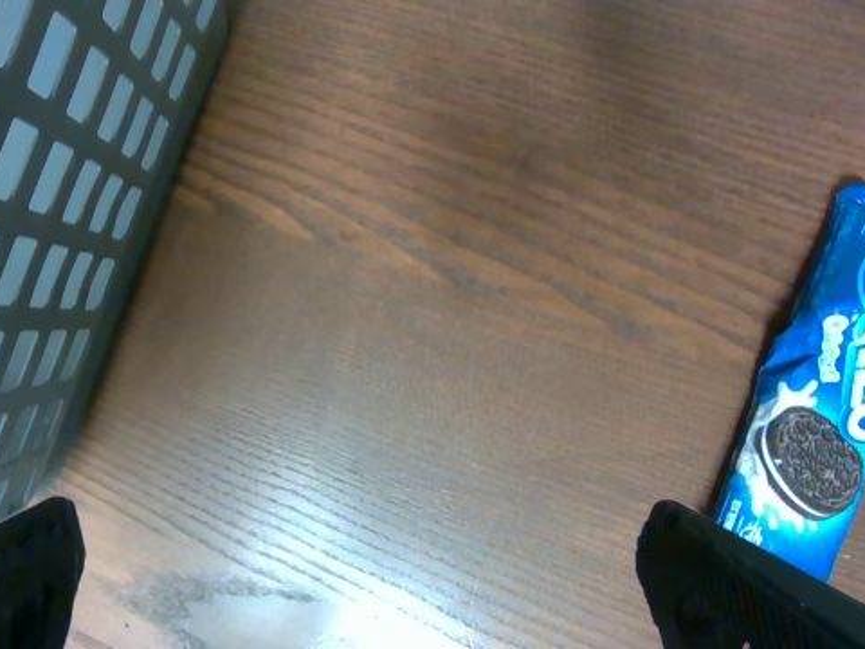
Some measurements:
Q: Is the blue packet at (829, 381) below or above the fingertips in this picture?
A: above
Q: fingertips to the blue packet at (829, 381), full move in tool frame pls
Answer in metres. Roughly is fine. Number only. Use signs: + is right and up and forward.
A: [0.21, -0.07, 0.15]
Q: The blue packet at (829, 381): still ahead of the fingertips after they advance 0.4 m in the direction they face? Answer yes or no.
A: no
